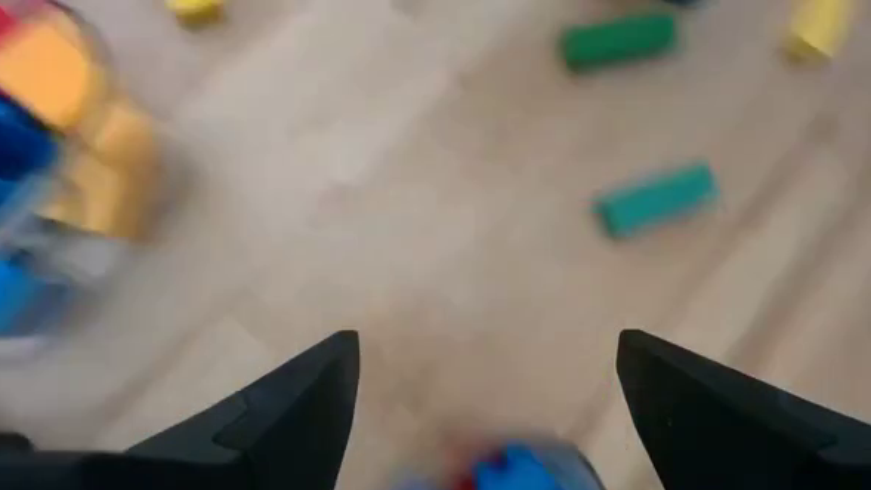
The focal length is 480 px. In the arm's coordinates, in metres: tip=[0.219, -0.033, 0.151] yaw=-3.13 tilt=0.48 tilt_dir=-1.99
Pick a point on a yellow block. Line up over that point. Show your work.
Yellow block: pixel (822, 21)
Spot straight below the gripper: (398, 329)
Error right in the image ≈ 0.274 m
Error up in the image ≈ 0.200 m
Image right, in the arm's axes = (cos(yaw), sin(yaw)) = (cos(-3.13), sin(-3.13)) = (-1.000, -0.012)
Image up, in the arm's axes = (-sin(yaw), cos(yaw)) = (0.012, -1.000)
Move = error right × image right + error up × image up = 0.274 × (-1.000, -0.012) + 0.200 × (0.012, -1.000) = (-0.272, -0.203) m
Target = tip + move = (0.219, -0.033) + (-0.272, -0.203) = (-0.053, -0.236) m
Length of the move = √((-0.272)² + (-0.203)²) = 0.339 m
Lined up before moving (within 0.02 m)? 0.339 ≥ 0.02, so no
